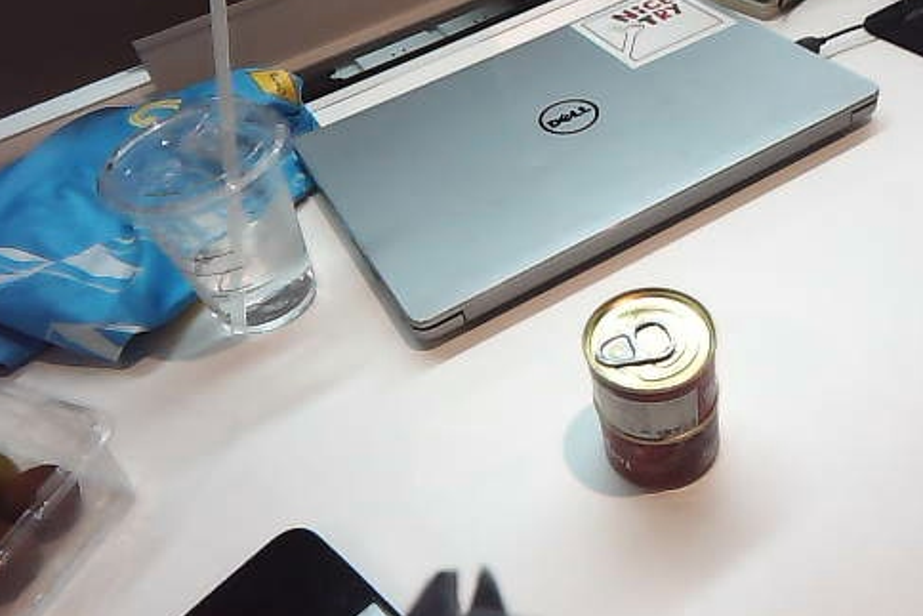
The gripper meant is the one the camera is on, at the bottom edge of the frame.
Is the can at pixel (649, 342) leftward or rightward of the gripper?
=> right
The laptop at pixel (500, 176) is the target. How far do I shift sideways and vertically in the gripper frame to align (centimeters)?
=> left 2.4cm and down 13.4cm
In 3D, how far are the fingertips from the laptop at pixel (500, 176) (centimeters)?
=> ~44.7cm
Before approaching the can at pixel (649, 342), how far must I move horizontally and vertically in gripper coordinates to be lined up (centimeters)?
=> right 4.8cm and down 12.0cm
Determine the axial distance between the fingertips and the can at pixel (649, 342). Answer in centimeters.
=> ~22.6cm
